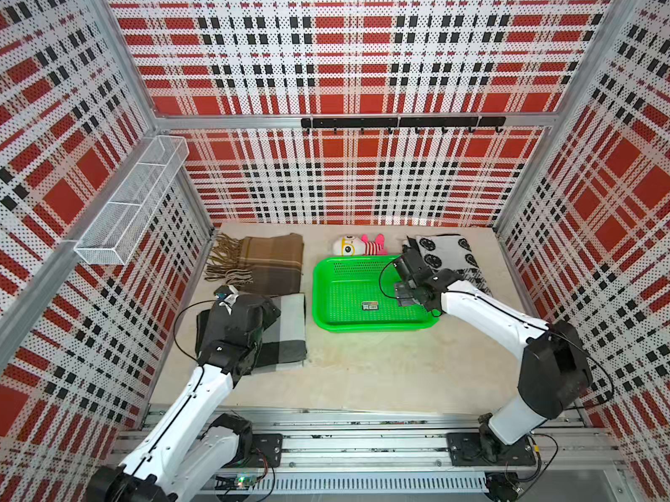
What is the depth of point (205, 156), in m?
1.03
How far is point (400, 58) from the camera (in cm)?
80.0
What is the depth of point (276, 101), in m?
0.89
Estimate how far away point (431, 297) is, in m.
0.62
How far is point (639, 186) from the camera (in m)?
0.69
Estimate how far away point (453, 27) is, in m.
0.75
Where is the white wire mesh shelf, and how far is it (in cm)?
(104, 241), 69.0 cm
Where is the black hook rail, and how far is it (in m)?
(387, 123), 0.903 m
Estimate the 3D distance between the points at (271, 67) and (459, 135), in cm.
59.5
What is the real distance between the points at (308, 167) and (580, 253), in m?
0.87
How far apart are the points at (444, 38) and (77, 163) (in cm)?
90.1
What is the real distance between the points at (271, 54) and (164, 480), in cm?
90.7
